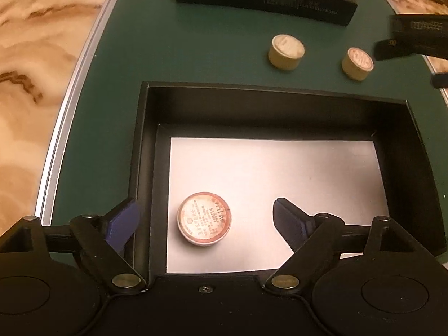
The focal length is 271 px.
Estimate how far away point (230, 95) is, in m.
0.22
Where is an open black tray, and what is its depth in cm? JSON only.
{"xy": [275, 103], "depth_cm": 22.8}
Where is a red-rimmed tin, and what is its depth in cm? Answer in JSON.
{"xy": [204, 218], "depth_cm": 19.2}
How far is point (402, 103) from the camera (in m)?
0.22
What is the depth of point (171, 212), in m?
0.21
